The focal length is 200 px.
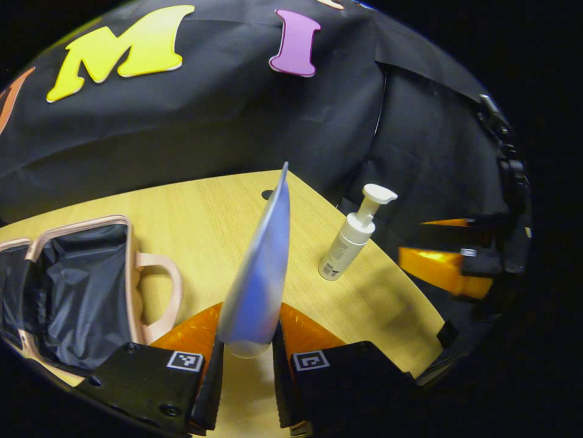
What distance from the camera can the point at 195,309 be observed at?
8.35 inches

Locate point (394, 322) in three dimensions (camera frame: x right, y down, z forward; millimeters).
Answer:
(200, 204, 266)

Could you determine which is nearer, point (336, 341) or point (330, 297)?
point (336, 341)

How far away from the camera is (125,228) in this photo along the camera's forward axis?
0.220 meters

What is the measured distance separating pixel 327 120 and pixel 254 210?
425 millimetres

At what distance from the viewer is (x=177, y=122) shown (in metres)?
0.328

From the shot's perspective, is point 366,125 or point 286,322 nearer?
point 286,322

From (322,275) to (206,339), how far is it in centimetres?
25.7

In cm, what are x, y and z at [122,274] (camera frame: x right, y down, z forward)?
(-24.2, 9.4, 18.9)

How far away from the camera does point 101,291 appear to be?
0.495 feet

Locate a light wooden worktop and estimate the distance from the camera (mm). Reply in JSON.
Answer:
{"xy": [205, 231], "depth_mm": 327}

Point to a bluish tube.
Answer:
(260, 274)

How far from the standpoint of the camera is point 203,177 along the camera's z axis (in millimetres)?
473

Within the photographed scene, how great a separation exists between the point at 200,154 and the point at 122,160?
0.201 meters

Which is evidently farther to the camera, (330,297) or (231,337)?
(330,297)

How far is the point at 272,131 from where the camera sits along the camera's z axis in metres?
0.490

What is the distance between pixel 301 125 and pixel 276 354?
0.598 meters

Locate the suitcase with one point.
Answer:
(65, 286)

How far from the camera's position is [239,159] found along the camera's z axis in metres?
0.495

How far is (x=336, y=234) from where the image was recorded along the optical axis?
1.332 feet
